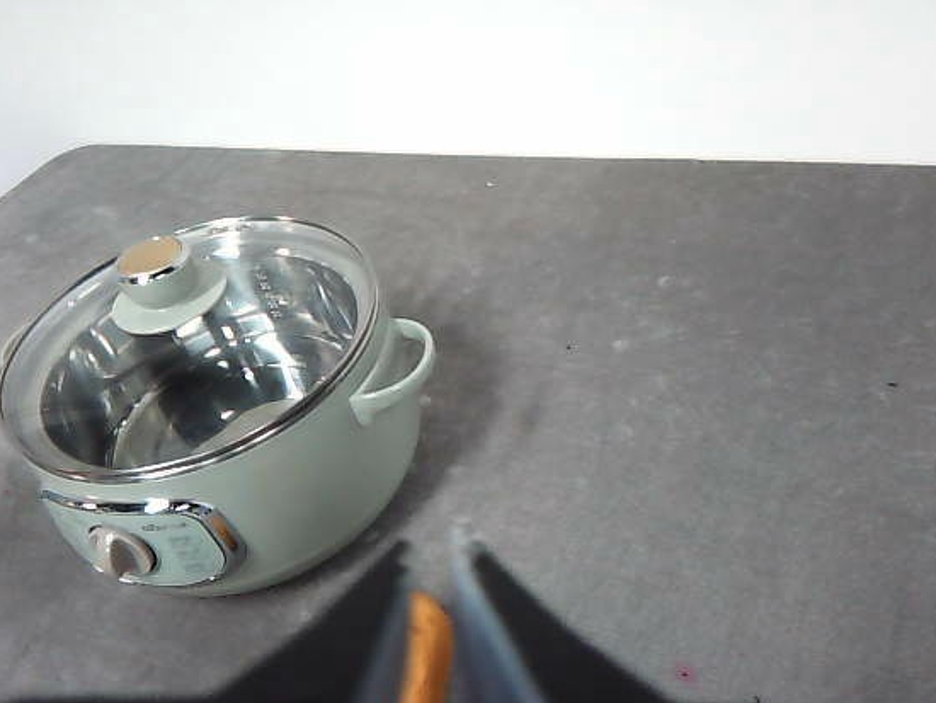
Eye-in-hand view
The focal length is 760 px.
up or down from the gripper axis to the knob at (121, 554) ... down
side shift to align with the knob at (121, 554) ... 17.9 cm left
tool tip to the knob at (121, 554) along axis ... 25.6 cm
